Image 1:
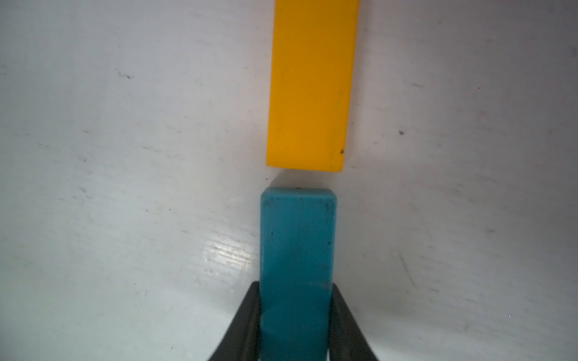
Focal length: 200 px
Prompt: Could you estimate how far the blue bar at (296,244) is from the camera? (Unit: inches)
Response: about 3.0 inches

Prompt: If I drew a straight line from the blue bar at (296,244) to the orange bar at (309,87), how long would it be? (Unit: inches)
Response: about 2.1 inches

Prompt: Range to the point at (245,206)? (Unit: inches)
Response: about 3.6 inches

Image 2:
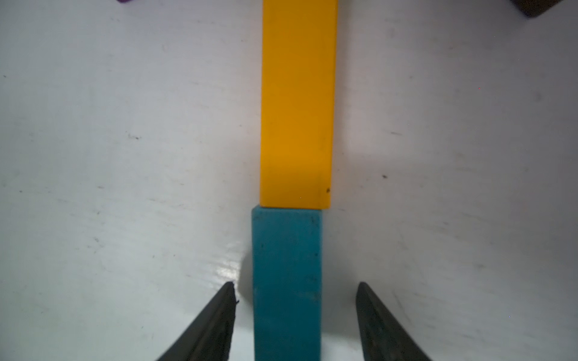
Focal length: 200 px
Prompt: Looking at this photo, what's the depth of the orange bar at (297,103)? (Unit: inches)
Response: about 3.0 inches

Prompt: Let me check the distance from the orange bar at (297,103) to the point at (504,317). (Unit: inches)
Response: about 4.9 inches

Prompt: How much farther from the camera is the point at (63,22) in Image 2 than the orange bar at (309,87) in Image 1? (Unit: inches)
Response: 1.0 inches

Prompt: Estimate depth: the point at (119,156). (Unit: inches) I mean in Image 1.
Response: about 3.6 inches

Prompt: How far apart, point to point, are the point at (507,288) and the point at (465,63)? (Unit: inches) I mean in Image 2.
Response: about 3.6 inches

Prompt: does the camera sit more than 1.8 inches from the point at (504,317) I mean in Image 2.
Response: yes

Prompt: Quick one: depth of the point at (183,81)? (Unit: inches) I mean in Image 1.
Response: about 3.3 inches

